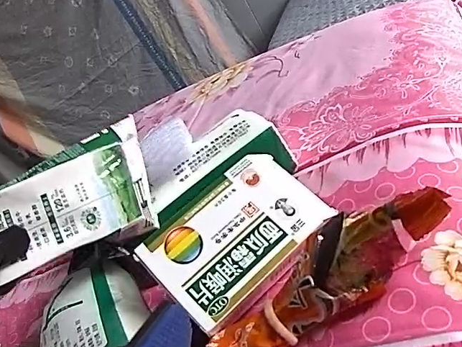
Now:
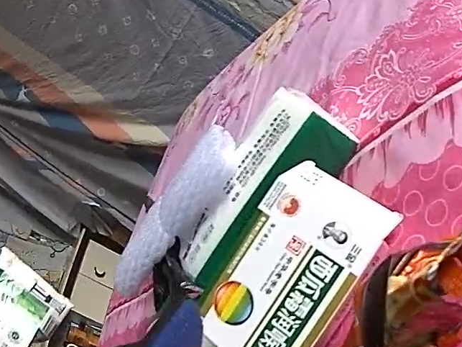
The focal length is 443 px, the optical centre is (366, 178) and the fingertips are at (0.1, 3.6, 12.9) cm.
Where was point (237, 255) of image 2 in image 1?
[196, 207]
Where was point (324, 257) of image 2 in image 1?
[272, 223]
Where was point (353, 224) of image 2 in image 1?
[301, 205]
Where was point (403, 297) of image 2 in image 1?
[359, 225]
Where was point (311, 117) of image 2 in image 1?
[267, 130]
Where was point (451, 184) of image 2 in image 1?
[381, 195]
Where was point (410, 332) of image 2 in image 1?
[356, 263]
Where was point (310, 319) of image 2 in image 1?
[250, 270]
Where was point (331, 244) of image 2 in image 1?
[280, 214]
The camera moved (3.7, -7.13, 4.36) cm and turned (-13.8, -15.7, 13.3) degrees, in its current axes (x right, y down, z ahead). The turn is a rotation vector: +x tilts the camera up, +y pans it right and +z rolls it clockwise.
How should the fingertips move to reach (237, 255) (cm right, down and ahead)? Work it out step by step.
In image 1: (196, 207)
Lens distortion: significant, but it mostly cancels in the depth
With the camera's turn undone = (196, 207) rotated by (13.8, 15.7, -13.3) degrees = (322, 124)
Parallax in y = 124 − 255 = -131 px
Pixels from centre = 124 − 178 = -54 px
Depth = (focal length × move down − pixels from centre × move ahead) ÷ parallax = (443 × (-7.13) − (-54) × 4.36) ÷ (-131) = (-3158.59 − (-235.44)) ÷ (-131) = -2923.15 ÷ (-131) = 22.3 cm
Right of the camera ≈ -6.8 cm
Down from the camera ≈ 4.0 cm
Offset = (right, down, depth) − fingertips = (-6.8, 4.0, 22.3) − (0.1, 3.6, 12.9) = (-6.9, 0.4, 9.4) cm
If I closed now, would that point be between the fingertips? no
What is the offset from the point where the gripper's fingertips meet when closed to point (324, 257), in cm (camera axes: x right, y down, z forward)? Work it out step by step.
In image 1: (272, 223)
Lens distortion: small
With the camera's turn undone = (272, 223) rotated by (13.8, 15.7, -13.3) degrees = (395, 122)
Parallax in y = 122 − 257 = -135 px
Pixels from centre = 122 − 178 = -56 px
Depth = (focal length × move down − pixels from centre × move ahead) ÷ parallax = (443 × (-7.13) − (-56) × 4.36) ÷ (-135) = (-3158.59 − (-244.16)) ÷ (-135) = -2914.43 ÷ (-135) = 21.6 cm
Right of the camera = (x − centre x) × depth ÷ focal length = (324 − 366) × 21.6 ÷ 443 = -2.0 cm
Down from the camera = (y − centre y) × depth ÷ focal length = (257 − 178) × 21.6 ÷ 443 = 3.9 cm
Offset = (right, down, depth) − fingertips = (-2.0, 3.9, 21.6) − (0.1, 3.6, 12.9) = (-2.1, 0.3, 8.7) cm
If I closed now, would that point be between the fingertips? no
